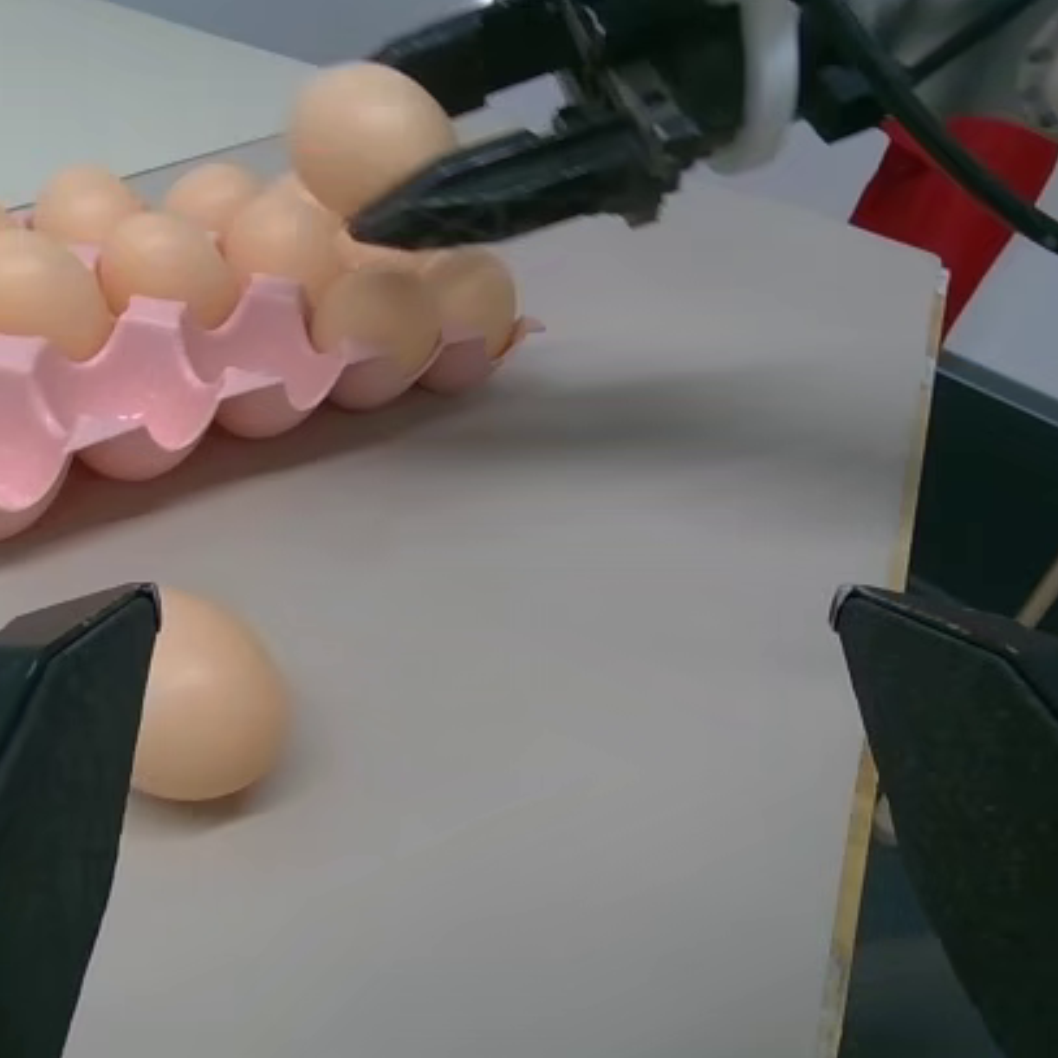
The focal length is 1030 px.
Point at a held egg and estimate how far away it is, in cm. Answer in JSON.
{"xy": [370, 136], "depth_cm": 27.0}
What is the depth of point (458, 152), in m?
0.269
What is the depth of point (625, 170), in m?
0.266
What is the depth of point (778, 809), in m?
0.236
